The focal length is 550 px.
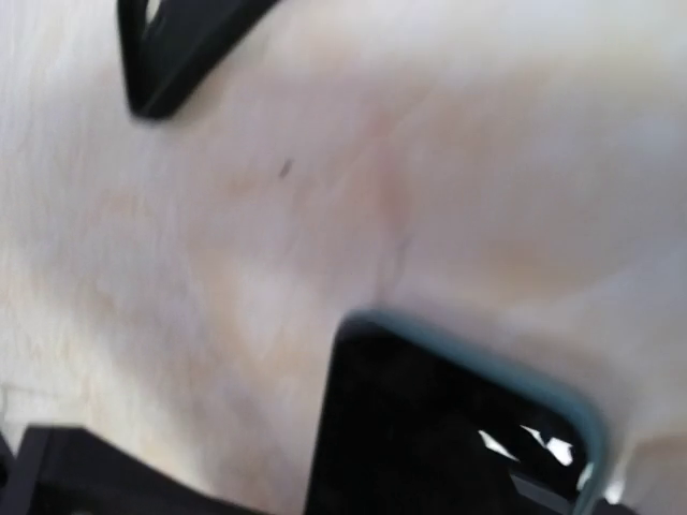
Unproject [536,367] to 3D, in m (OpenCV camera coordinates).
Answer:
(0.042, 0.024, 0.112)

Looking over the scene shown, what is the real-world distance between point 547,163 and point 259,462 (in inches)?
5.36

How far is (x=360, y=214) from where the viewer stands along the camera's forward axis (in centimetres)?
14.6

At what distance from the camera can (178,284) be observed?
21.3 centimetres

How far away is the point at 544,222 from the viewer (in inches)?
4.34

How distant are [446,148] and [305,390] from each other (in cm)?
8.3

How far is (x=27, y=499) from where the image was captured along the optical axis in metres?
0.118

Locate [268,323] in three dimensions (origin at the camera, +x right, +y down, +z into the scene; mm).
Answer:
(-22, 21, 174)

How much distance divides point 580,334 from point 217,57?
0.150m

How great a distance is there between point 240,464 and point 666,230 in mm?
158

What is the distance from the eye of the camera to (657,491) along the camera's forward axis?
94 mm

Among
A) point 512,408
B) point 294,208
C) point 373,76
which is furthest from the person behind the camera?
point 294,208

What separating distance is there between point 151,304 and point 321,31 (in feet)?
0.453

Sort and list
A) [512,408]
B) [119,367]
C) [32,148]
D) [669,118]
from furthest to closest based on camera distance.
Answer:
1. [32,148]
2. [119,367]
3. [512,408]
4. [669,118]

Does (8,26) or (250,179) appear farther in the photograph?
(8,26)

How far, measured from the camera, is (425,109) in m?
0.129

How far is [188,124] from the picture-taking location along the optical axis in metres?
0.205

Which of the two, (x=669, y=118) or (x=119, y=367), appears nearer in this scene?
(x=669, y=118)

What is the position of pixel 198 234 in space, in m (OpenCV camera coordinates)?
(-0.053, -0.009, 0.202)

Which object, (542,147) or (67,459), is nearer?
(542,147)

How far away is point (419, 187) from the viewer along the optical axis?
0.132 m

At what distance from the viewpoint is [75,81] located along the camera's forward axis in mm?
293

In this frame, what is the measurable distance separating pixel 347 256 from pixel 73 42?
255 millimetres
